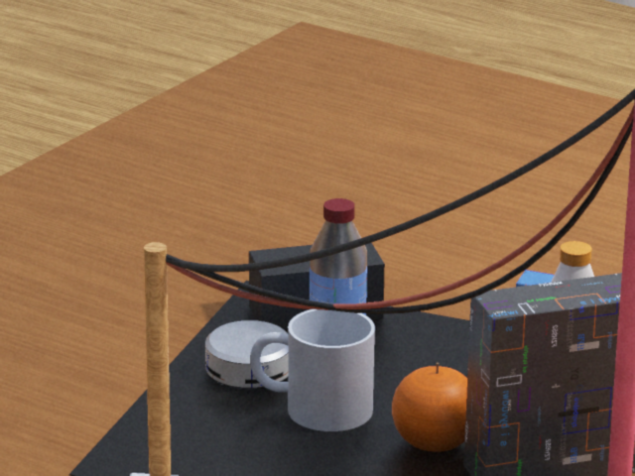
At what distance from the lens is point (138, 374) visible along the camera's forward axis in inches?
93.51

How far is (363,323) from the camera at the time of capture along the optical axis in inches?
90.43

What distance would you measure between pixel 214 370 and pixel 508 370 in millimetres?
347

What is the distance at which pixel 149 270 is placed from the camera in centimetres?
203.9

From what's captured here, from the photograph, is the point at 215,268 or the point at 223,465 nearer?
the point at 215,268

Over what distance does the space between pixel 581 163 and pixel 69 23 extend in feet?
7.728

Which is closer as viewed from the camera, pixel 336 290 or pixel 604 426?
pixel 604 426

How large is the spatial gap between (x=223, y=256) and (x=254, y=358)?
1.097 ft

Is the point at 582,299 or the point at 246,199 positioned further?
the point at 246,199

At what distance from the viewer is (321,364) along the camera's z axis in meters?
2.247

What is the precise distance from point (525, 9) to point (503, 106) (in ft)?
7.091

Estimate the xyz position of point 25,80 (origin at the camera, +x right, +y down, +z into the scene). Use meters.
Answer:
(-0.567, -0.305, 4.738)

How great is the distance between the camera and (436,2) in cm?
515.8

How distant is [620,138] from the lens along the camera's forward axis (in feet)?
6.409

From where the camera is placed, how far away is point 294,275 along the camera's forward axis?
2435 mm

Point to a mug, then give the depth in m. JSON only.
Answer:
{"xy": [324, 369], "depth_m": 2.248}

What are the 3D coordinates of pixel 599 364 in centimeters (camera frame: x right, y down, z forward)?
(24.9, 11.2, 215.4)

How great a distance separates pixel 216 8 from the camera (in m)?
5.113
